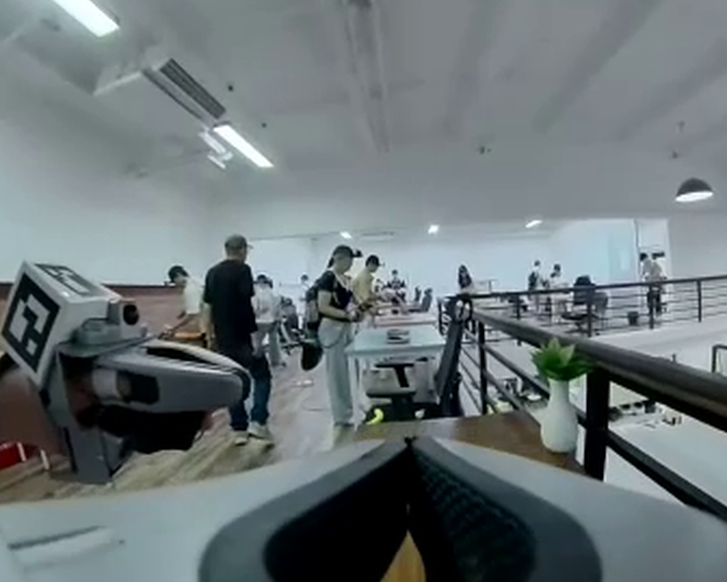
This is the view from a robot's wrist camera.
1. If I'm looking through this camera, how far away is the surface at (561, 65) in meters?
2.92
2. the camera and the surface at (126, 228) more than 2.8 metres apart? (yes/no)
Yes.
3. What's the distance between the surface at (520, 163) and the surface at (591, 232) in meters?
1.88
